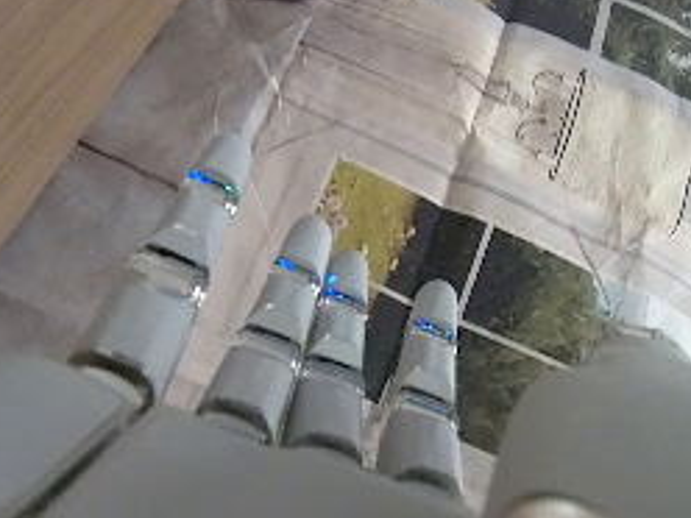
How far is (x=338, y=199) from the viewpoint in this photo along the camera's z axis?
0.464 meters

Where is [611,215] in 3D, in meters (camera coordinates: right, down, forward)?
(0.208, -0.030, 0.478)

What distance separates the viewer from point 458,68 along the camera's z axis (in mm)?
510

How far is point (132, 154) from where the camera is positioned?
1.493 ft

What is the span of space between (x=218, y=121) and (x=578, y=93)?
29.3cm

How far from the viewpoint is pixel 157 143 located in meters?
0.461

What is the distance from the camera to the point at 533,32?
543 mm

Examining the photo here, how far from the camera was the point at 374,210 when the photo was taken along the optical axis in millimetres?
464

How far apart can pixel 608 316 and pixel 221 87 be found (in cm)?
33.0

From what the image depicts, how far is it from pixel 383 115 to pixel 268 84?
0.297 feet

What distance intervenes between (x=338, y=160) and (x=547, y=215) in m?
0.163

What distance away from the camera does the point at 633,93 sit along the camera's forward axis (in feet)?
1.724

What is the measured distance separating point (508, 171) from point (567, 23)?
16.6 centimetres

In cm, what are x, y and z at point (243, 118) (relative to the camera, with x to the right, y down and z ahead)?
(-7.5, -9.6, 47.5)

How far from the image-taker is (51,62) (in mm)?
372

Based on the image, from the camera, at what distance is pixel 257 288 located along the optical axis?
44.3cm

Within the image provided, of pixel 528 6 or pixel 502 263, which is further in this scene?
pixel 528 6

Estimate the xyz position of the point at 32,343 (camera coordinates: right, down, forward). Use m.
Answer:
(-0.199, 0.051, 0.401)

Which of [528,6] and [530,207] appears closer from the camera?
[530,207]

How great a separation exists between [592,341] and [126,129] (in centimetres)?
36.5

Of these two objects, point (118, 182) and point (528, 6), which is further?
point (528, 6)
